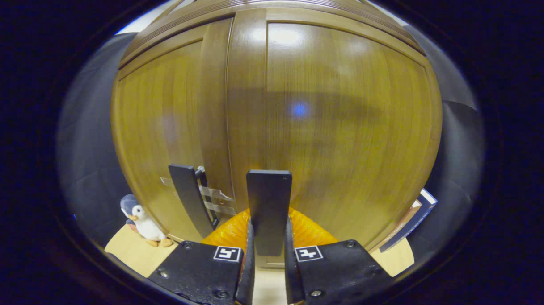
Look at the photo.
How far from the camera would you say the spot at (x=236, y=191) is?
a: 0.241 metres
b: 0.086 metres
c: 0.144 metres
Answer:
c: 0.144 metres
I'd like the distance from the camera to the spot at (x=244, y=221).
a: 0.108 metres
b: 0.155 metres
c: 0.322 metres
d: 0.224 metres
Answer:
a: 0.108 metres
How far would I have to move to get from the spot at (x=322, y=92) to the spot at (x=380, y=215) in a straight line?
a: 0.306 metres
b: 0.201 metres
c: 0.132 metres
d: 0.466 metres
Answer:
b: 0.201 metres
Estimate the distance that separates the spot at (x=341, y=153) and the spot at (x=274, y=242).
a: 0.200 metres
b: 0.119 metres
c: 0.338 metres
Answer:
b: 0.119 metres
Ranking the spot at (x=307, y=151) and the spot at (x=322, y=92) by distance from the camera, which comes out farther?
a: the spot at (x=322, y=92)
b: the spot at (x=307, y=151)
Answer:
b: the spot at (x=307, y=151)
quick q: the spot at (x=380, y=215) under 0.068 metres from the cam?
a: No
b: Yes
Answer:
a: No
